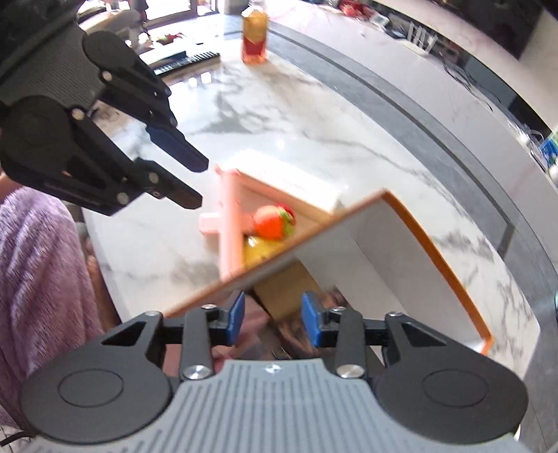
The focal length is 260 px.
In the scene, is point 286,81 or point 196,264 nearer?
point 196,264

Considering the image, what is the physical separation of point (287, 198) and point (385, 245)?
149 millimetres

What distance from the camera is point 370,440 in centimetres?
3.2

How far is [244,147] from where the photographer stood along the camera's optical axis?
43.3 cm

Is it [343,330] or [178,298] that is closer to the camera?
[343,330]

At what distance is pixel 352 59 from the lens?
5.036 feet

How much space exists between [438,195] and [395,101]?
1.21m

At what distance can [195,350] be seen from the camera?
6.5 centimetres

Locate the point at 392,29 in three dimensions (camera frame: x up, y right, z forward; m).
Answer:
(1.430, 0.829, 1.265)

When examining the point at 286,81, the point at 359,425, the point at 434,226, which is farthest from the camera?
the point at 286,81

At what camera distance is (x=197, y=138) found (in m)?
0.44

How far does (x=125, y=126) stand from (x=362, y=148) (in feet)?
1.58

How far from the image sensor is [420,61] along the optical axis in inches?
45.01

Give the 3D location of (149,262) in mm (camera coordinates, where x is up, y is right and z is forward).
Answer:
(-39, -167, 324)

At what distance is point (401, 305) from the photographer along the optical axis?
322 mm

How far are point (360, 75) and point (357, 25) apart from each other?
420 mm

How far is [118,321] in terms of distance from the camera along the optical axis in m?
0.29

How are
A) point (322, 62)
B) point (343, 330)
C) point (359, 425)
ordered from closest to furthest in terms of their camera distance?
point (359, 425), point (343, 330), point (322, 62)

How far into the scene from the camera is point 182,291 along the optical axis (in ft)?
1.02

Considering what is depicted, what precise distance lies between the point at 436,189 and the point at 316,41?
6.168ft

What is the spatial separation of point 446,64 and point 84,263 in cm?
198.8

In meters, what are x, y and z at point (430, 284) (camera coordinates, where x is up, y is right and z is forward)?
(-0.058, 0.181, 0.259)

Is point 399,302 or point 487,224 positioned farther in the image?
point 487,224
